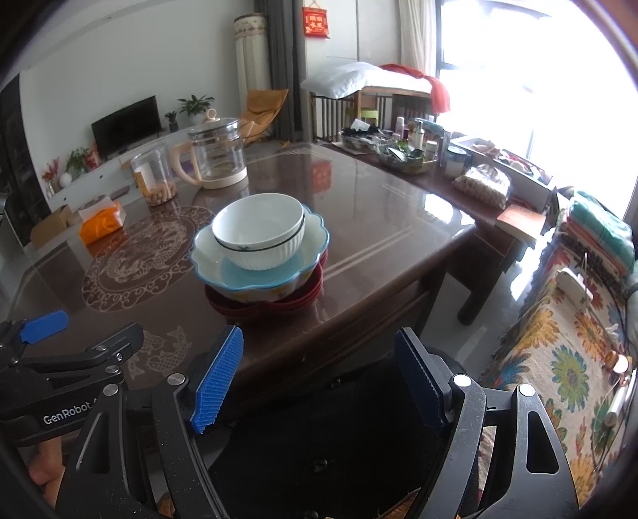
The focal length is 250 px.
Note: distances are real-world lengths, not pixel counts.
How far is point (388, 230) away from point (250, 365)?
0.338m

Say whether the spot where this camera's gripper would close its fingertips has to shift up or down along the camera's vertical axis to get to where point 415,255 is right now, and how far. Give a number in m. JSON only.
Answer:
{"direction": "up", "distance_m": 0.051}

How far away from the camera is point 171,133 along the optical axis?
2187mm

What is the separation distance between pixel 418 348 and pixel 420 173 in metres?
0.880

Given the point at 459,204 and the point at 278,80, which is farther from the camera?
the point at 278,80

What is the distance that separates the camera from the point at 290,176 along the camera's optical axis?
2.147 ft

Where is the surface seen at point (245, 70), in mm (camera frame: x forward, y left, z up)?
(2108, 811, 2232)

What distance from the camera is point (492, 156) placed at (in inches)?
28.22

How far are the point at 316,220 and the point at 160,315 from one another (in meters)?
0.273

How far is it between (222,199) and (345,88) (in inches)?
63.60

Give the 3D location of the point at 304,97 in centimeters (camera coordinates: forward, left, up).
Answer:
(221.7, 11.3, 178.9)

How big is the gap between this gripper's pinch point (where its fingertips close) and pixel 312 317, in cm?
19.1

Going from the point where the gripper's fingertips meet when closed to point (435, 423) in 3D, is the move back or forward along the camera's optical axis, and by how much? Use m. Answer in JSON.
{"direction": "back", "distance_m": 0.063}

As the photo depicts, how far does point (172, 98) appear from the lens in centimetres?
201.3

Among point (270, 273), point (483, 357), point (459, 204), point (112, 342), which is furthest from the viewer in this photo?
point (483, 357)

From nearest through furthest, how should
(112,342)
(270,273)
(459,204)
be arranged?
(112,342) → (270,273) → (459,204)

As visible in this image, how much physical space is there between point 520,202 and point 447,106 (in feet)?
7.162

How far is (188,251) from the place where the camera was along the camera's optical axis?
42.8cm

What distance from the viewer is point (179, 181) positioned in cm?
70.5

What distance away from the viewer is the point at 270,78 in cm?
223.7

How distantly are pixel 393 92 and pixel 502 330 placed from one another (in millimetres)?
2193

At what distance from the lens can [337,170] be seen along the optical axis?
677 mm

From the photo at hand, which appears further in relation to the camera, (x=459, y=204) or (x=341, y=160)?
(x=341, y=160)

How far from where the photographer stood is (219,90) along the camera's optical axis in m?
2.273

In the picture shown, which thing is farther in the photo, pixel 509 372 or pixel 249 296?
pixel 509 372

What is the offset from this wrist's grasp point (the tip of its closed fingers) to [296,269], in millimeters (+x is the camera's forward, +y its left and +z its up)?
(150, 23, 30)

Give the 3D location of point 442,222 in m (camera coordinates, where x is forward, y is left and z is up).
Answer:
(0.471, -0.270, 0.088)
